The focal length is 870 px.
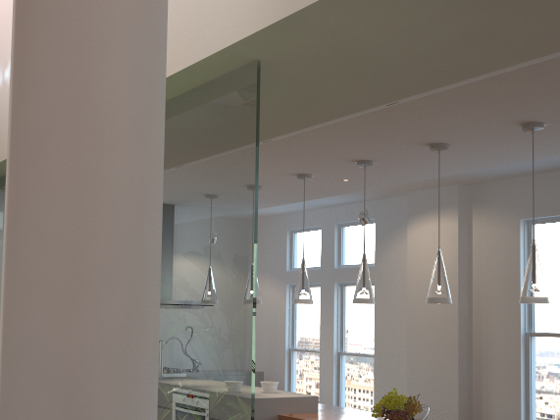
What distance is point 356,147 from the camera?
222 inches

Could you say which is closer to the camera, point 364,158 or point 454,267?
point 364,158

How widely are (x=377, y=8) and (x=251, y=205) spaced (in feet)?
2.49

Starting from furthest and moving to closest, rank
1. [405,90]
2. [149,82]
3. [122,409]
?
[405,90], [149,82], [122,409]

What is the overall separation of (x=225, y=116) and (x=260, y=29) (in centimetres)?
50

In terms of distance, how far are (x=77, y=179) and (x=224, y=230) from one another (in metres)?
1.30

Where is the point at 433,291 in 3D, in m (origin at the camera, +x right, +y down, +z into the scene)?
(0.94, 0.50, 5.38)

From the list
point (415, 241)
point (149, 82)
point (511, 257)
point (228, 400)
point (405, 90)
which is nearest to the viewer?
point (149, 82)

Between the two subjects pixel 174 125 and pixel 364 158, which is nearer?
pixel 174 125

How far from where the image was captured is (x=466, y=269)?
8.26 metres

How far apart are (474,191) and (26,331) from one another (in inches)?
278

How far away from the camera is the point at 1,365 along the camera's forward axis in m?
1.69

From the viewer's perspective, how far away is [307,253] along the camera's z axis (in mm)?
10576

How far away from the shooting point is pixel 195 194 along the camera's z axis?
313 cm

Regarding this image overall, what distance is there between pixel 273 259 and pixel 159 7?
929 centimetres

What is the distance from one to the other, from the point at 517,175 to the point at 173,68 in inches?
209

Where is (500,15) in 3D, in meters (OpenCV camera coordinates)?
(0.60, -0.53, 2.44)

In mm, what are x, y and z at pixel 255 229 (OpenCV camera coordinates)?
(-79, 61, 2779)

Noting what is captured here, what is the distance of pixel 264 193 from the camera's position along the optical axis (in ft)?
25.5

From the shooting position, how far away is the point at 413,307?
8.66 metres

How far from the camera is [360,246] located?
975 cm

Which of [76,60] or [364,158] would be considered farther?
[364,158]

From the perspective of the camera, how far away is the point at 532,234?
7824mm
